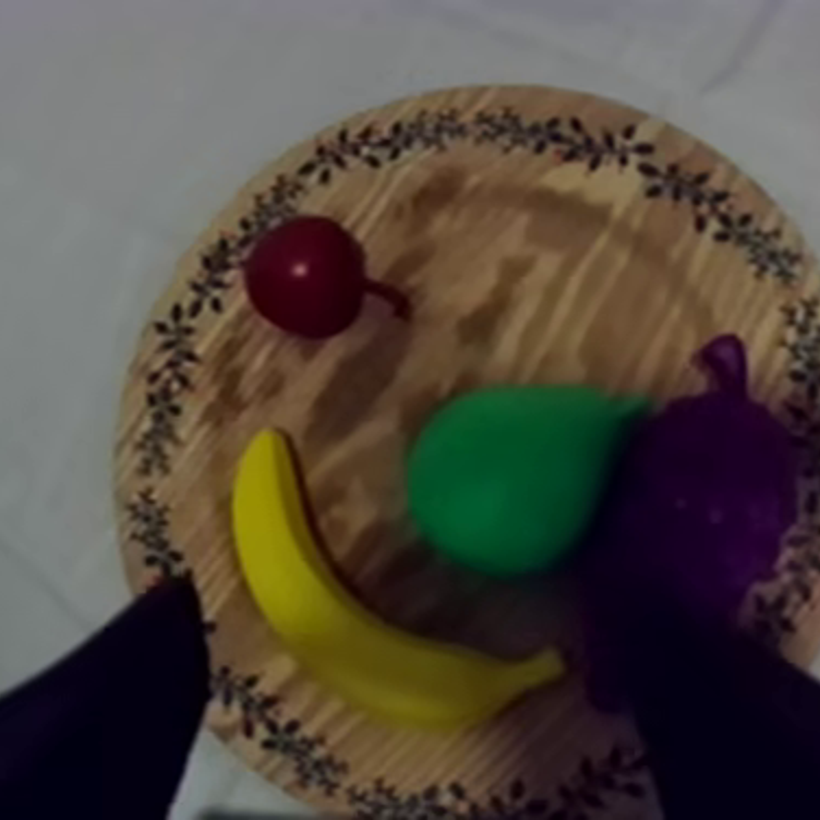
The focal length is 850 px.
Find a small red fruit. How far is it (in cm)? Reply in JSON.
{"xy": [306, 278], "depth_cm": 31.1}
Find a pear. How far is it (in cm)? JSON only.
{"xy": [513, 454], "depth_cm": 26.4}
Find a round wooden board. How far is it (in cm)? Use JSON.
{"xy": [585, 245], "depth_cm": 33.1}
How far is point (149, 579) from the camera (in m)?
0.335
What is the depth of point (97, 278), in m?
0.386
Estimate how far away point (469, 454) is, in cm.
26.6
